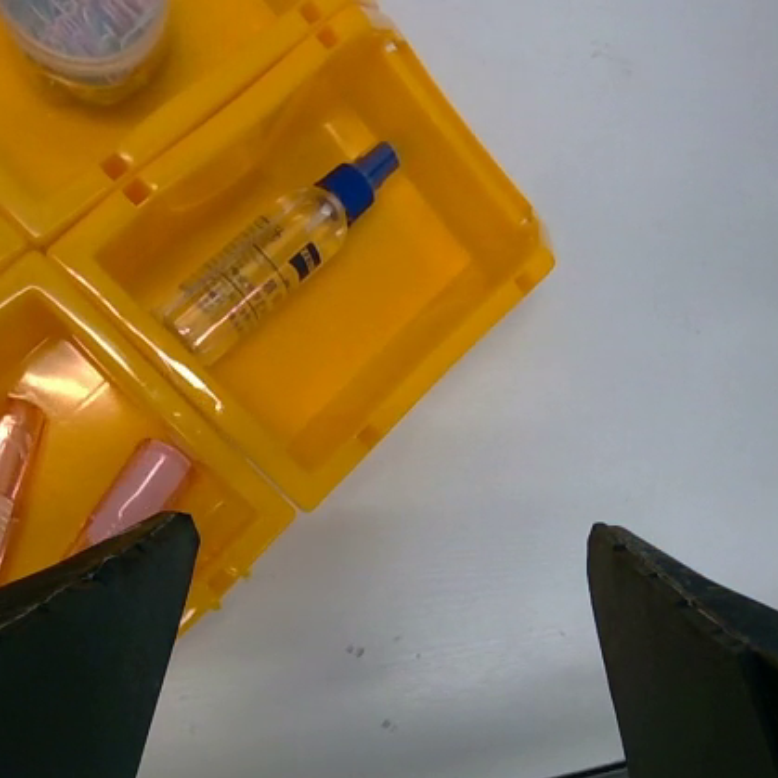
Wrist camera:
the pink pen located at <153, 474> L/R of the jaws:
left
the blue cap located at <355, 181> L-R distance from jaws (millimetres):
21 left
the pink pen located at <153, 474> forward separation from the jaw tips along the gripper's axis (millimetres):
95
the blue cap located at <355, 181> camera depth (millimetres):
309
